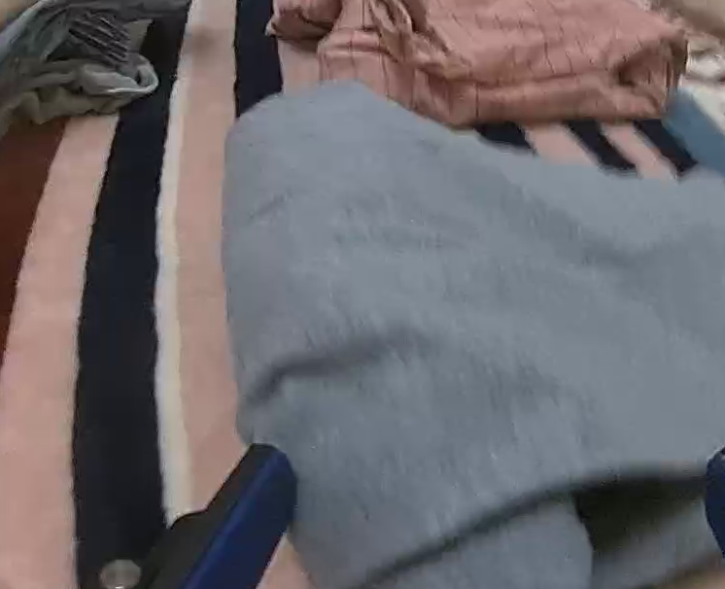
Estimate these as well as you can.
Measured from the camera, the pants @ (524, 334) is 14 centimeters away.
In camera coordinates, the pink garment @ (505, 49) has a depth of 34 centimeters.
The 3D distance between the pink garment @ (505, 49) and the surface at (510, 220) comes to 21 centimeters.
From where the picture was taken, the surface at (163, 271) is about 23 centimeters away.
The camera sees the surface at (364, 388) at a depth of 13 centimeters.
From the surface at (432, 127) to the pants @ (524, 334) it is 9 centimeters.
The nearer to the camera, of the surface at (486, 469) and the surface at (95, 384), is the surface at (486, 469).
